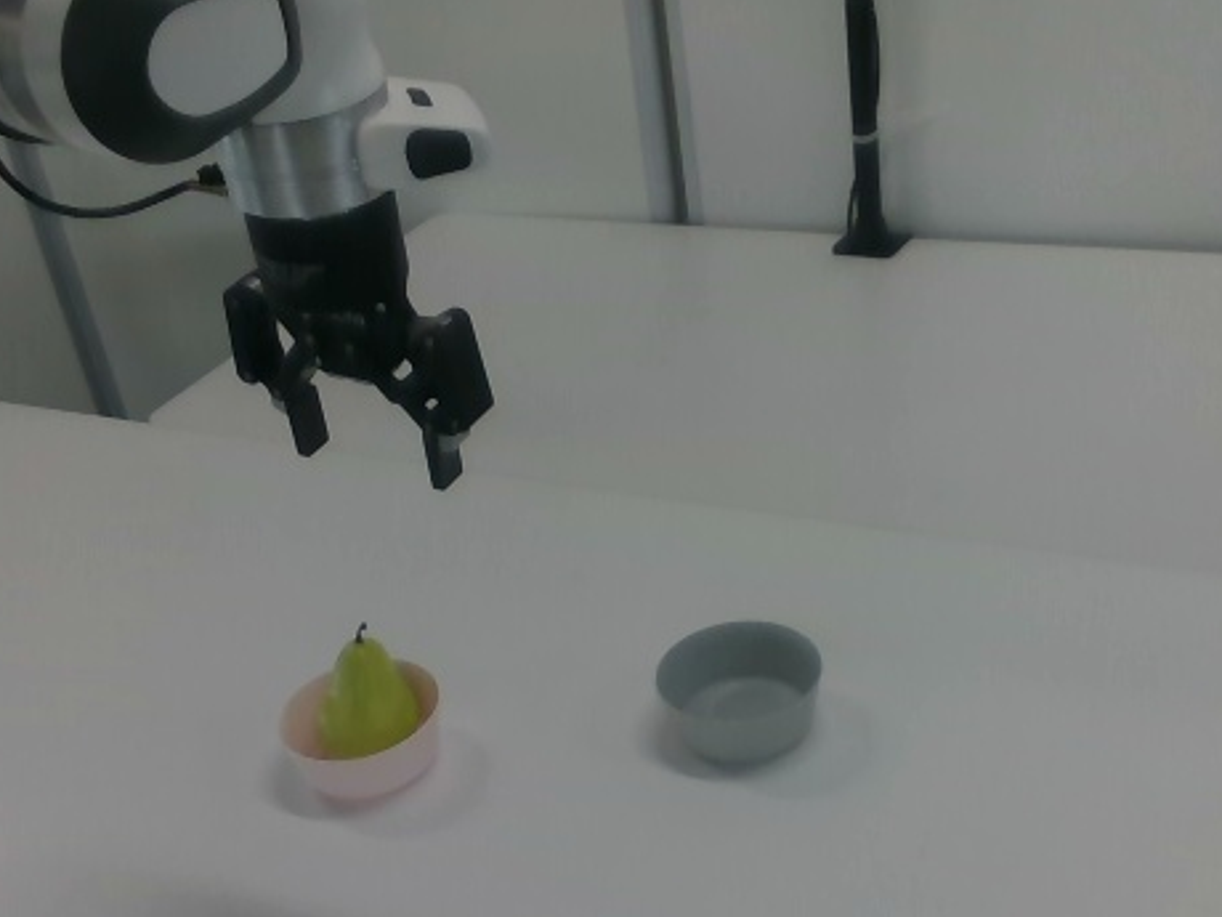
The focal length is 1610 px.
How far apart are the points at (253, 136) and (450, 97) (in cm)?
10.6
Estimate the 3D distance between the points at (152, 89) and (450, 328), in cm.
20.8
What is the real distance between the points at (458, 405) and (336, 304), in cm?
8.0
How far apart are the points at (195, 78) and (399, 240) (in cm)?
17.3
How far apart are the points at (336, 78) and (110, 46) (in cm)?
12.5
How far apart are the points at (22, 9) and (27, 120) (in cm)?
5.0
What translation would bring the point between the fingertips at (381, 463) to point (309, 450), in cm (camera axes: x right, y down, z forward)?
-4.3, -0.8, 1.1
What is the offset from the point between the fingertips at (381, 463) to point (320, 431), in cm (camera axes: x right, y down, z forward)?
-3.8, -1.9, 1.6
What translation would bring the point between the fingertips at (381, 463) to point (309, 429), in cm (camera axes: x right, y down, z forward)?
-4.2, -2.0, 0.7
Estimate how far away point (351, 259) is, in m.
0.792
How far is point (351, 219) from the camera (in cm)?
78.8
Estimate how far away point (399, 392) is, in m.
0.838
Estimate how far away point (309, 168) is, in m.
0.752
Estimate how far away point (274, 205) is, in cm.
76.4
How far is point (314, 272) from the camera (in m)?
0.791
